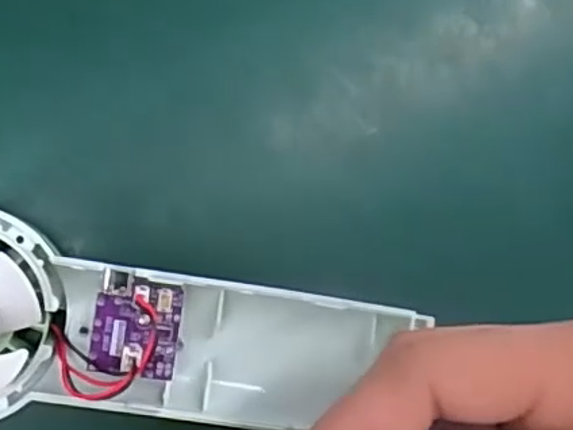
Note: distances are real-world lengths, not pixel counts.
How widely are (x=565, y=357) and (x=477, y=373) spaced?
17mm

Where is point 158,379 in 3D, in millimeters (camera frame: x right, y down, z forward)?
(-38, 49, 222)

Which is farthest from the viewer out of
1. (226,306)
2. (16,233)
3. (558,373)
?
(226,306)

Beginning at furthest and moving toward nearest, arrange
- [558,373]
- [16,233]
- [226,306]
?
[226,306], [16,233], [558,373]

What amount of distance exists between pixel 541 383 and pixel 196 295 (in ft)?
0.357

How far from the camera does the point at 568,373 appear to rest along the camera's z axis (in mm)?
158

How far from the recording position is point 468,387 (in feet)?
0.538

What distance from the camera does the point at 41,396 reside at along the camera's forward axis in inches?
8.43

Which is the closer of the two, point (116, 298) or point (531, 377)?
point (531, 377)

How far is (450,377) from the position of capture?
0.164 meters

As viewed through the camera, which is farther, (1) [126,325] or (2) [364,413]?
(1) [126,325]

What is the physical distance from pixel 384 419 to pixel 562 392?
0.118 ft

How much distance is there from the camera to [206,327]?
23.5 cm

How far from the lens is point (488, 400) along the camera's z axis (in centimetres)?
16.4

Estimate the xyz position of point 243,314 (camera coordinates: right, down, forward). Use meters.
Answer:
(-0.014, 0.032, 0.243)

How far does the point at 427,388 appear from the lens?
164 mm

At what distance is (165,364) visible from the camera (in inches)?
8.78

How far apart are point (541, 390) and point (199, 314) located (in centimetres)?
10.8

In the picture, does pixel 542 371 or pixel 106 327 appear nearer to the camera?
pixel 542 371

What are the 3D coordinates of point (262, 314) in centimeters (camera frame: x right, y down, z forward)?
(-0.8, 3.2, 24.5)

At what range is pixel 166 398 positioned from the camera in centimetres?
22.7
